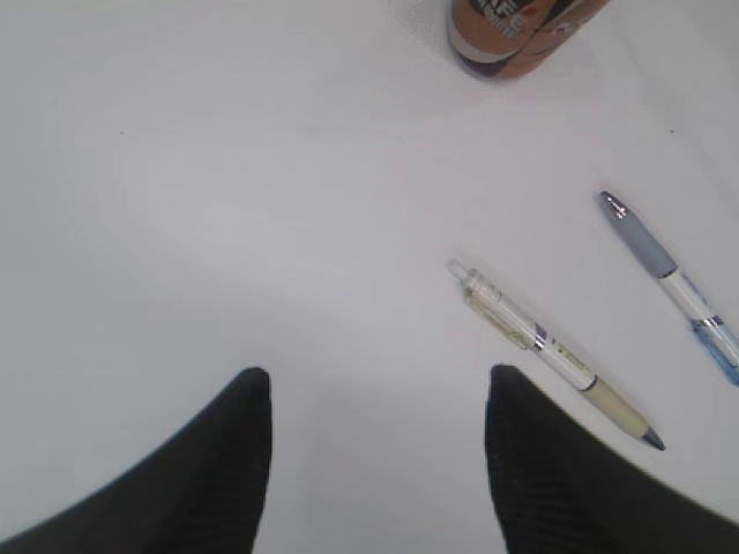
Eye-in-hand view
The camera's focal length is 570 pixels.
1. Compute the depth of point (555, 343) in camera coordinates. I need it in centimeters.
I'd say 28.9 centimeters.
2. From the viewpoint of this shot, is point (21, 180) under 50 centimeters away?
yes
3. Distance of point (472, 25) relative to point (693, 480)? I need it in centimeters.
It's about 26.2 centimeters.
